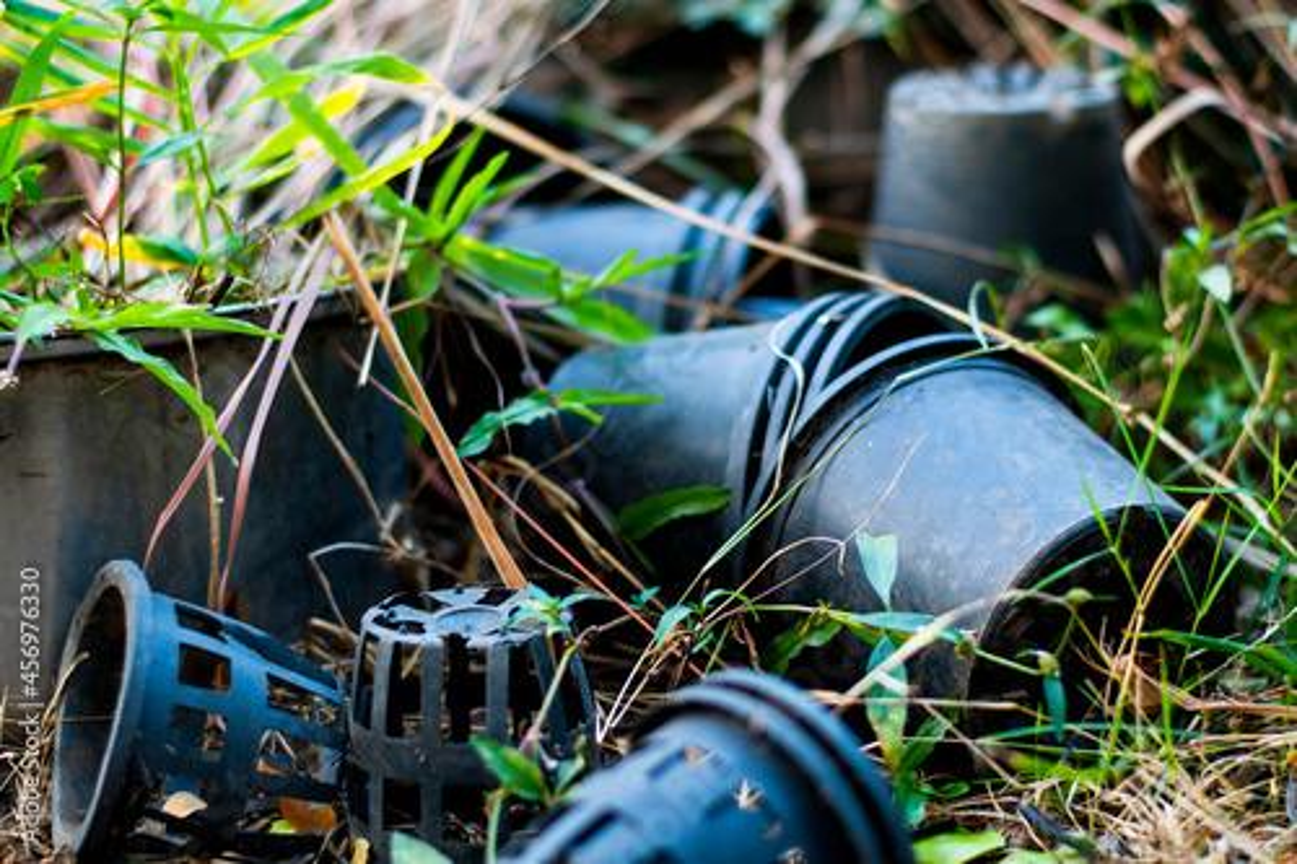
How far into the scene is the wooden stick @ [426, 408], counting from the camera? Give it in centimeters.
Maybe 39.4 cm.

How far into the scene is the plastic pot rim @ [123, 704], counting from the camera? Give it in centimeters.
Maybe 32.7 cm.

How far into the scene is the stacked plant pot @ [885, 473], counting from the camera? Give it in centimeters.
Maybe 38.3 cm.

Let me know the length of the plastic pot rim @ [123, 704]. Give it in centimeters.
I make the plastic pot rim @ [123, 704] about 5.5 cm.

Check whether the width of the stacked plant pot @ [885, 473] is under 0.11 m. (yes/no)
Yes.

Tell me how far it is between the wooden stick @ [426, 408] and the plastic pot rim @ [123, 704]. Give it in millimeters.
Just about 100 mm.

